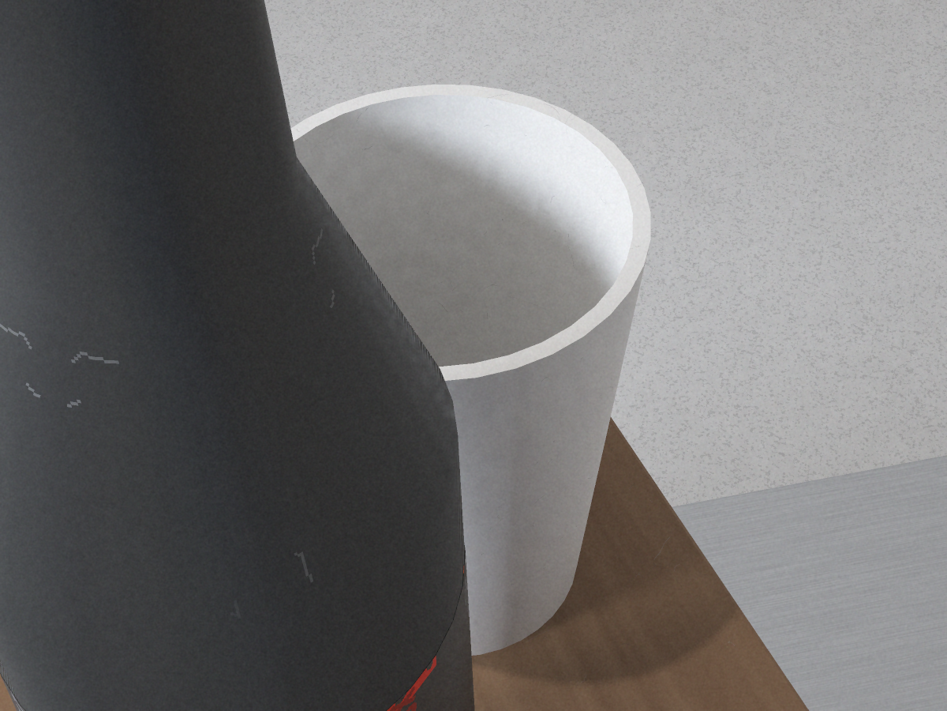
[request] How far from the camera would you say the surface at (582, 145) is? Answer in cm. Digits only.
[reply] 29.4
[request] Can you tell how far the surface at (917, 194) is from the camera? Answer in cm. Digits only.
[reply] 156.5
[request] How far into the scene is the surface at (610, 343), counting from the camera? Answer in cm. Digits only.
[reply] 27.2
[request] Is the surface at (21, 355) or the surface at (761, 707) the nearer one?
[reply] surface at (21, 355)
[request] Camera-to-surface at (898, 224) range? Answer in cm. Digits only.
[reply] 153.9
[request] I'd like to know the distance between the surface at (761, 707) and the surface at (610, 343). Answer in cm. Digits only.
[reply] 9.3
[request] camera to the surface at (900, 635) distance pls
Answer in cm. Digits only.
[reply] 54.1
